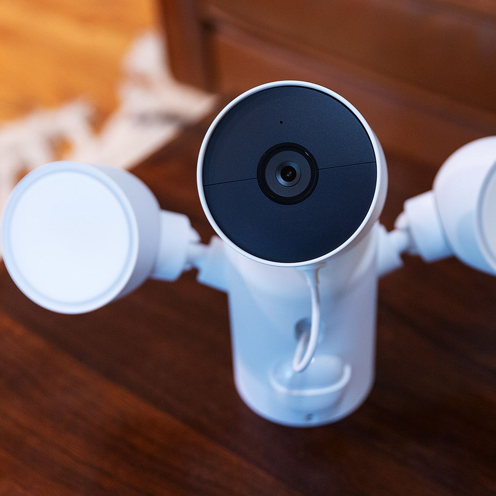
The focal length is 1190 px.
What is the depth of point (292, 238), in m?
0.540
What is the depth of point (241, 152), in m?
0.540
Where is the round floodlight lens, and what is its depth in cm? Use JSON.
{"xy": [77, 235], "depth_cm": 59.0}
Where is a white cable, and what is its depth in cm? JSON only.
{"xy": [315, 328], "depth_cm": 57.6}
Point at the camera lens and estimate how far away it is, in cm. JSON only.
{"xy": [287, 173], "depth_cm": 54.0}
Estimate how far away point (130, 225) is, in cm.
59.0
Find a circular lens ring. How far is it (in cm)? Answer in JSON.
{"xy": [279, 176], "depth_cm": 54.1}
